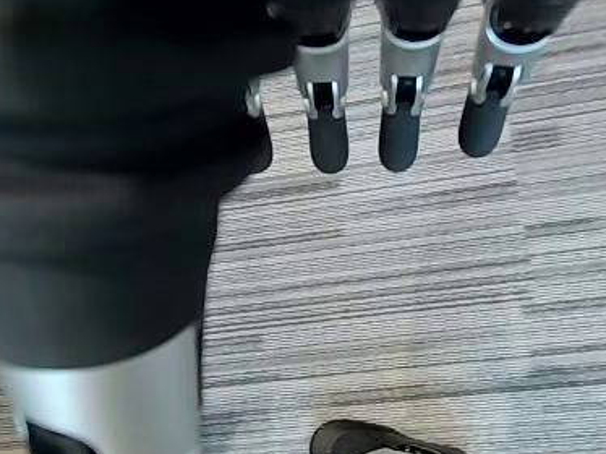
From where the picture was taken, point (x=276, y=412) is about fifty-nine centimetres away.
The distance from the camera to point (x=556, y=143) comes out to sixty-three centimetres.
Point (x=477, y=409) lies at roughly fifty-five centimetres from the camera.
The camera depth at point (x=415, y=420) is fifty-six centimetres.
Judging by eye, point (x=587, y=130) is sixty-three centimetres from the camera.
